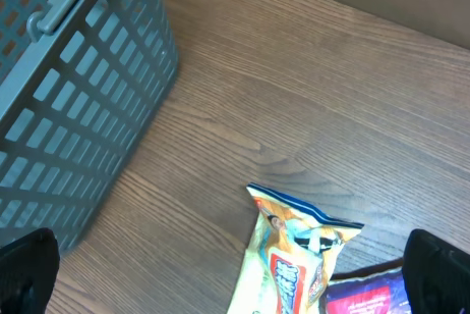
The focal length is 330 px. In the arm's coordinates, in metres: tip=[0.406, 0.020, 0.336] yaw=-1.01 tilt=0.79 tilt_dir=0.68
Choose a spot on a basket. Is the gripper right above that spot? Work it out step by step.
Basket: pixel (37, 49)
Where the gripper would land: (255, 244)
Offset right in the picture ≈ -0.133 m
Offset up in the picture ≈ 0.123 m
Picture right, in the arm's axes = (cos(yaw), sin(yaw)) = (cos(-1.01), sin(-1.01)) = (0.532, -0.847)
Picture up, in the arm's axes = (-sin(yaw), cos(yaw)) = (0.847, 0.532)
Move = offset right · picture right + offset up · picture up = -0.133 · (0.532, -0.847) + 0.123 · (0.847, 0.532) = (0.033, 0.178) m
Goal = tip + move = (0.406, 0.020) + (0.033, 0.178) = (0.439, 0.198) m
Length of the move = √(0.033² + 0.178²) = 0.181 m
Lined up (within 0.02 m)? 0.181 ≥ 0.02, so no
